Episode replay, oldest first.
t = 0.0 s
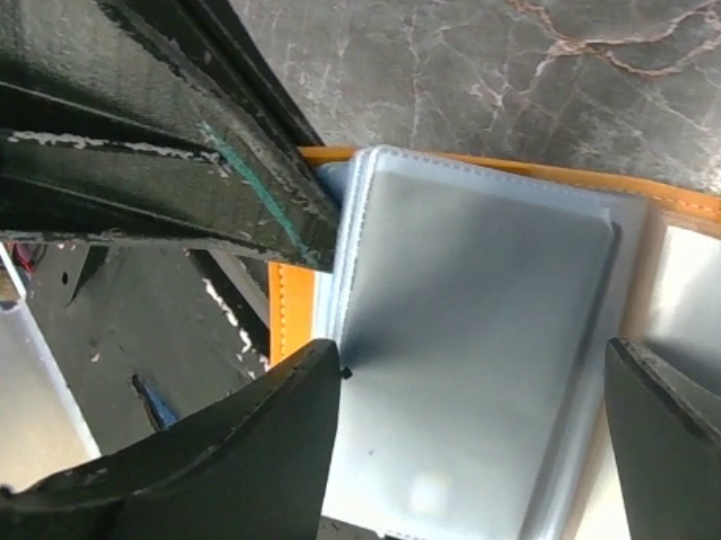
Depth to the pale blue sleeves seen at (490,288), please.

Approximately 139 mm

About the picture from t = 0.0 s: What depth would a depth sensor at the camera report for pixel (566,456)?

Approximately 145 mm

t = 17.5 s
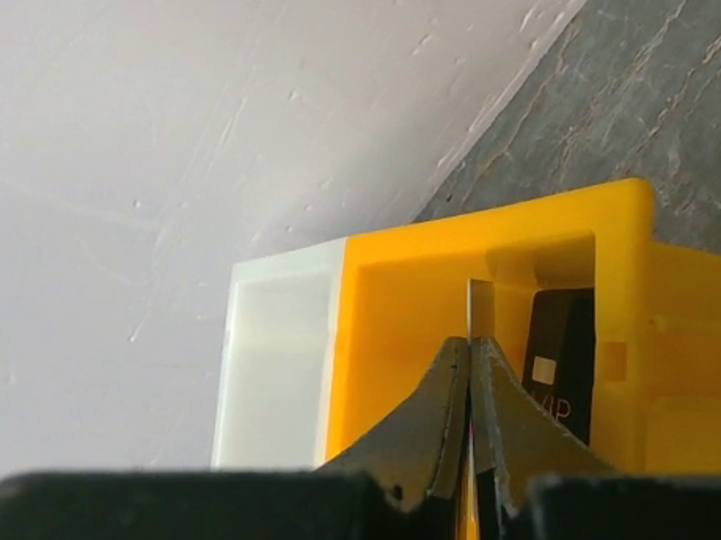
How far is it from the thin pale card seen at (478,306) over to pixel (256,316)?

Approximately 182 mm

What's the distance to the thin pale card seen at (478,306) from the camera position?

Approximately 153 mm

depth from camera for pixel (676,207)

Approximately 202 mm

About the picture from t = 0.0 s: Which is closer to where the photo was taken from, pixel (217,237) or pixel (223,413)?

Pixel (223,413)

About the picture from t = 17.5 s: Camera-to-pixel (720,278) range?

Approximately 142 mm

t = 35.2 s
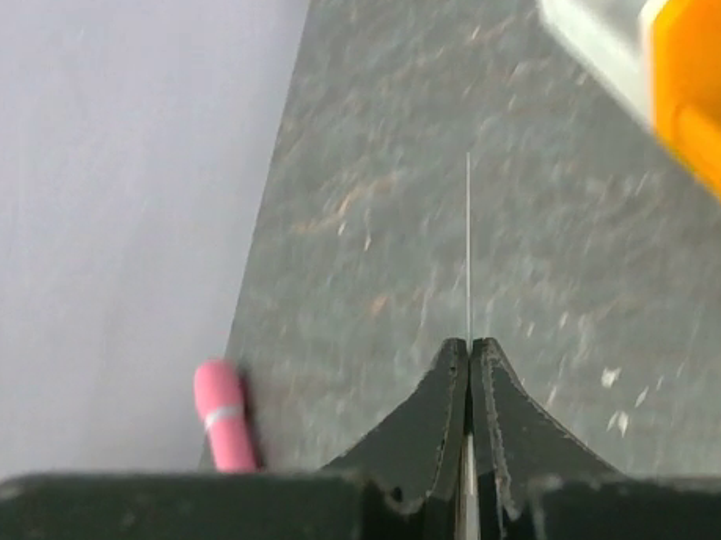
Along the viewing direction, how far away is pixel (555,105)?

Approximately 407 mm

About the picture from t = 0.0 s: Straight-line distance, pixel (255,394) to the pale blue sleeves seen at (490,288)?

Approximately 54 mm

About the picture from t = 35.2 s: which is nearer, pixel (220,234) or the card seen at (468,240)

The card seen at (468,240)

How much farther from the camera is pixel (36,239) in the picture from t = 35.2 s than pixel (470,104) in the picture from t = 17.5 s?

445 mm

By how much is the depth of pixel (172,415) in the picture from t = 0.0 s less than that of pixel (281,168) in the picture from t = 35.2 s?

440 mm

